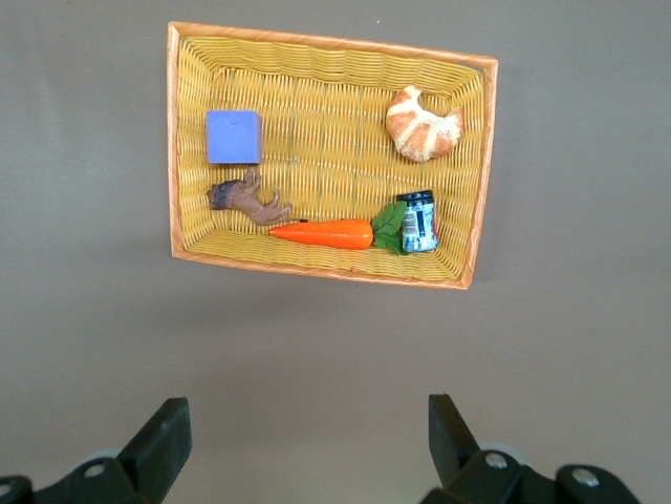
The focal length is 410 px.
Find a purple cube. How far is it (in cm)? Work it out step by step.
Location: (234, 130)
Endpoints: (207, 137), (260, 137)
Apparent size = 260 - 207 = 53 px
Real size ≈ 6.5 cm
Depth = focal length · real size / apparent size = 410 · 6.5 / 53 = 50.3 cm
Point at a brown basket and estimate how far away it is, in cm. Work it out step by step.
Location: (322, 91)
Endpoints: (169, 140), (487, 174)
Apparent size = √((487 - 169)² + (174 - 140)²) = 320 px
Real size ≈ 39.2 cm
Depth = focal length · real size / apparent size = 410 · 39.2 / 320 = 50.2 cm
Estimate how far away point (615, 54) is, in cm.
53.2
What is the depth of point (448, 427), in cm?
12.3
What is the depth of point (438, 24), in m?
0.530
